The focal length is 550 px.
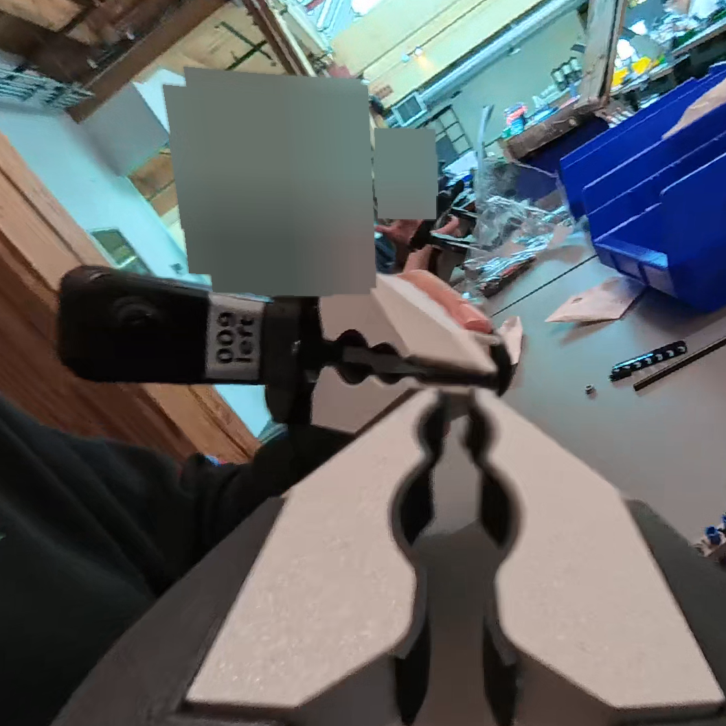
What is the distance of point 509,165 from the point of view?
0.902m

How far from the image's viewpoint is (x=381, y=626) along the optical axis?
6.8 cm

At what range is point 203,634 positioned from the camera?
71mm

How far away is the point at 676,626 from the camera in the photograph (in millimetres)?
62
